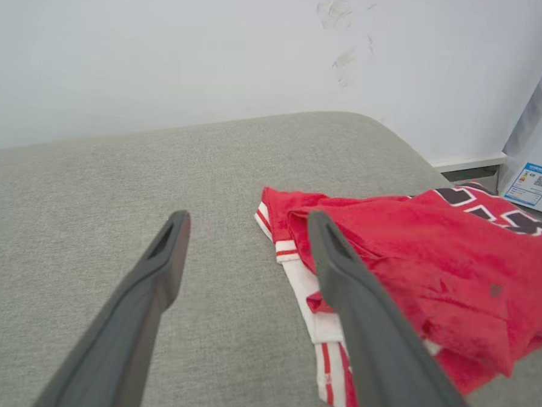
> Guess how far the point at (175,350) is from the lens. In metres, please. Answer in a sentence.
The camera sees the point at (175,350) at a depth of 0.182 metres.
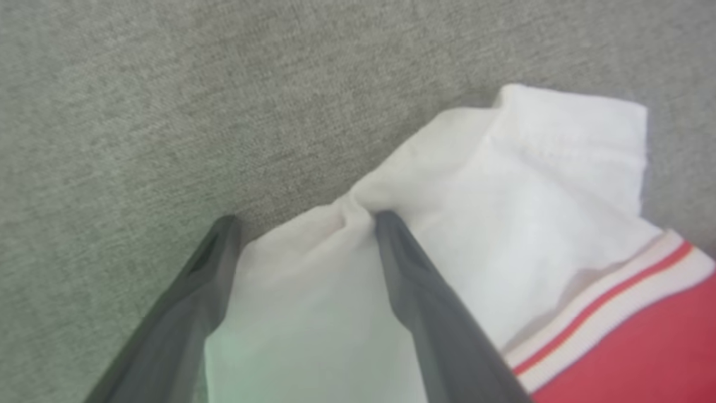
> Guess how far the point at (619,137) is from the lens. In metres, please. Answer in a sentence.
The camera sees the point at (619,137) at a depth of 0.118 metres.
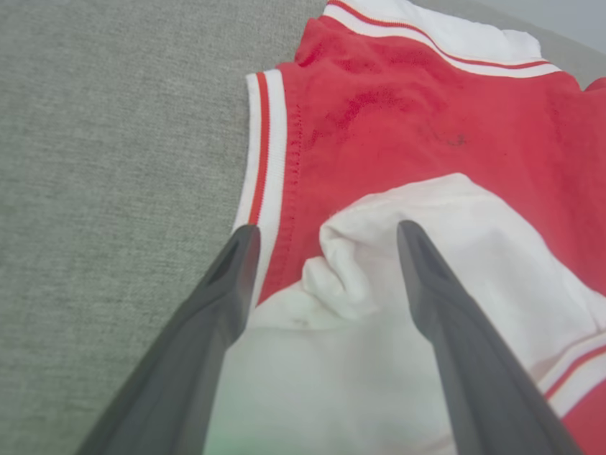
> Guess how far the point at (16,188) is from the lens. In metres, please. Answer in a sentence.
The camera sees the point at (16,188) at a depth of 0.129 metres.
